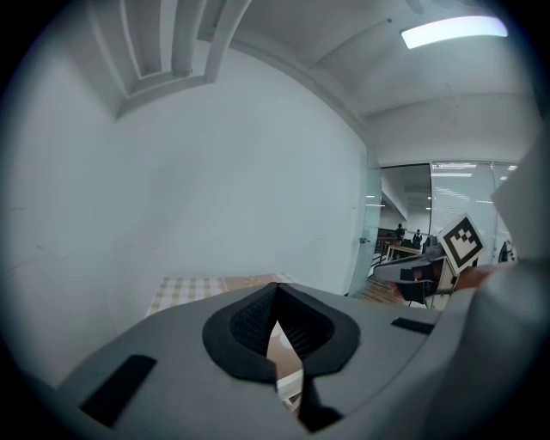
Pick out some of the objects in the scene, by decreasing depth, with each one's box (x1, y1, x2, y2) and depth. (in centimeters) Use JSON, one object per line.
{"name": "glass door", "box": [349, 151, 382, 296], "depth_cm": 162.1}
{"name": "checkered tablecloth", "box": [145, 273, 297, 317], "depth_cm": 44.7}

